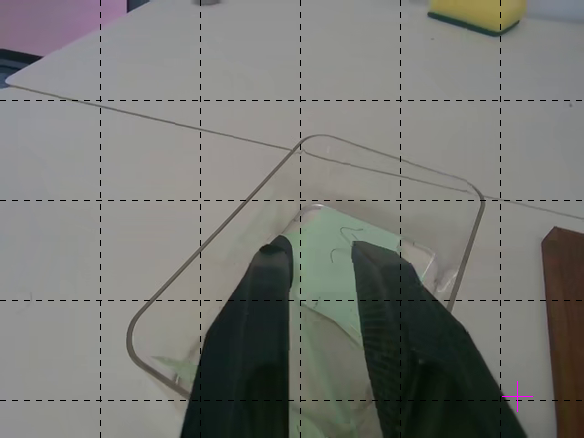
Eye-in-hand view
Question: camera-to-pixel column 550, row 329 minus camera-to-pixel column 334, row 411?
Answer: By about 2.5 centimeters.

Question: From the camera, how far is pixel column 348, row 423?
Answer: 14.8 centimeters from the camera.

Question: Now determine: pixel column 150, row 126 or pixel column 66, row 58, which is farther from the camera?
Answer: That's pixel column 66, row 58.

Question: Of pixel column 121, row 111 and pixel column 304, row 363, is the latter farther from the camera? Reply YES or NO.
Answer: NO

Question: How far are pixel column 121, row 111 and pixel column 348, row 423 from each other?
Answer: 30.5 centimeters or so.

